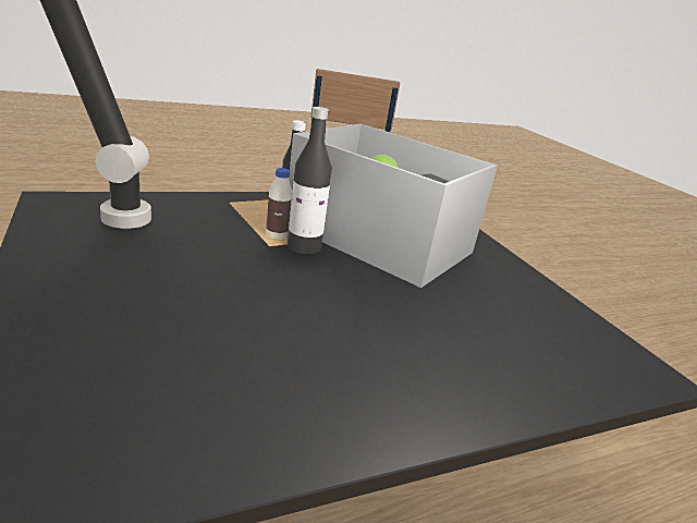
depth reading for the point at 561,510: 55.6 in
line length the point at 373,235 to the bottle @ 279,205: 8.5 in
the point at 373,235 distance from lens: 42.2 in
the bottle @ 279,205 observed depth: 43.5 in
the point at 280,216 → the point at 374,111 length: 63.8 in
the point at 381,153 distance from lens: 51.0 in
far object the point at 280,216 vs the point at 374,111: the point at 374,111
